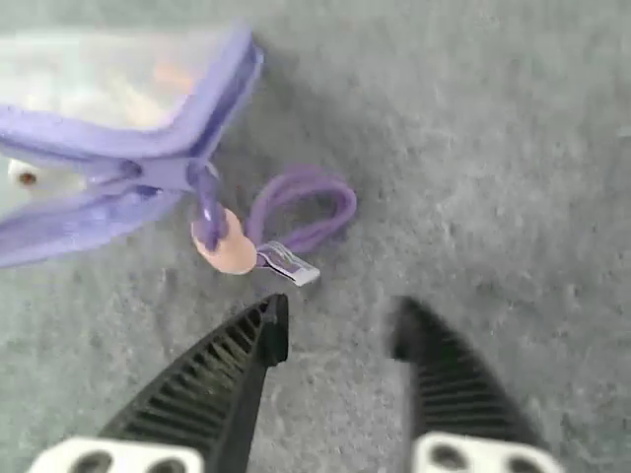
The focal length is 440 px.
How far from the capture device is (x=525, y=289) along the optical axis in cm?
21.8

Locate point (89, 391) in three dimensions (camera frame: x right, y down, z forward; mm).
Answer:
(-124, 81, 235)

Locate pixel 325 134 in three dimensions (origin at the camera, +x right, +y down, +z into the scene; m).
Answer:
(0.000, -0.058, 0.253)

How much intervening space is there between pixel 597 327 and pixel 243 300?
174mm

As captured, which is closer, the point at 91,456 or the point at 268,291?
the point at 91,456

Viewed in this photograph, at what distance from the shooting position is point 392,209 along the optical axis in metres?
0.236

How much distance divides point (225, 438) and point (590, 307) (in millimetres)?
196

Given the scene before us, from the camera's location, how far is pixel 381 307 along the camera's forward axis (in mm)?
225

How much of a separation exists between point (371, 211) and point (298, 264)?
0.048 metres

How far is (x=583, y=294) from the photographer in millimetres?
214

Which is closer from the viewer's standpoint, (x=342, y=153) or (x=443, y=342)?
(x=443, y=342)

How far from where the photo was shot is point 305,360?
22.3 centimetres

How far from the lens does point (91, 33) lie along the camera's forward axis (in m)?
0.293

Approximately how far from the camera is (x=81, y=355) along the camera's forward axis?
0.785ft

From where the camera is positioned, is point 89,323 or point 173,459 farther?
point 89,323

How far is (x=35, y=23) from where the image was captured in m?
0.301

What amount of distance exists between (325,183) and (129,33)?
0.169 m
